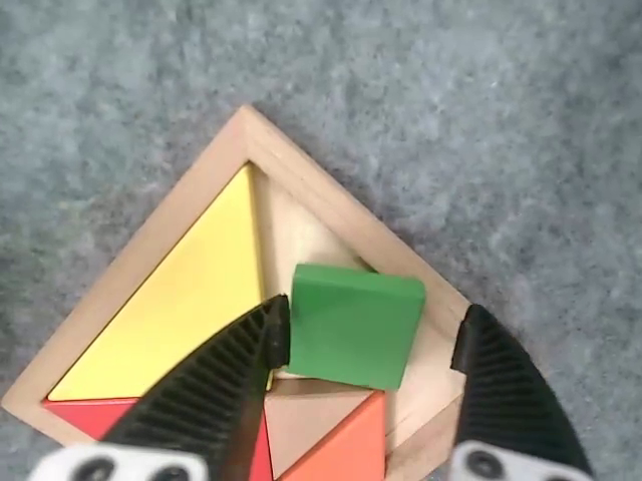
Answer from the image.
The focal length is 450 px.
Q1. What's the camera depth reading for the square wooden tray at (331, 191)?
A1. 12.4 cm.

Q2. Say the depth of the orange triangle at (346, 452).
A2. 14.9 cm.

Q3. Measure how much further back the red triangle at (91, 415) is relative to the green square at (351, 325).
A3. 2.6 cm.

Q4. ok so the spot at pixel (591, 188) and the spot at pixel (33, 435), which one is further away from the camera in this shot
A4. The spot at pixel (33, 435).

